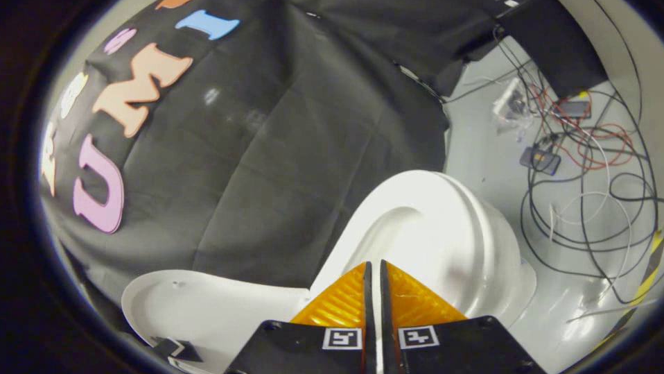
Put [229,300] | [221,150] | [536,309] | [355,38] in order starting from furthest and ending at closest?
1. [355,38]
2. [221,150]
3. [229,300]
4. [536,309]

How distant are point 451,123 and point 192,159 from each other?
1036 mm

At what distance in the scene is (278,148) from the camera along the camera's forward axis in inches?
28.15

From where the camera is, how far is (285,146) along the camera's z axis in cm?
72.5

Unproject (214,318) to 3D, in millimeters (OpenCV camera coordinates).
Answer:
(-247, 290, 322)

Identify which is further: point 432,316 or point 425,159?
point 425,159

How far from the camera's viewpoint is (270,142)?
0.705 m

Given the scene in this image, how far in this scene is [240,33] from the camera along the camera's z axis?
2.085 feet

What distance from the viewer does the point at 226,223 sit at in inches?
25.01

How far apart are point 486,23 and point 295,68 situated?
2.848 ft

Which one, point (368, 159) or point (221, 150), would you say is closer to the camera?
point (221, 150)

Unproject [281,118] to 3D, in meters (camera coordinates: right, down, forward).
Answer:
(-0.177, -0.259, 0.722)

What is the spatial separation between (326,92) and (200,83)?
0.472 m

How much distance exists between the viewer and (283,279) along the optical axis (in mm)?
691

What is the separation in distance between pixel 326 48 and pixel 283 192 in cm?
66.4

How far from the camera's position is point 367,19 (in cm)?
69.8

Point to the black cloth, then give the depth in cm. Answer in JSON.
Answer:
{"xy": [262, 148], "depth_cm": 69.3}

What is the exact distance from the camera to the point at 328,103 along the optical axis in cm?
78.5
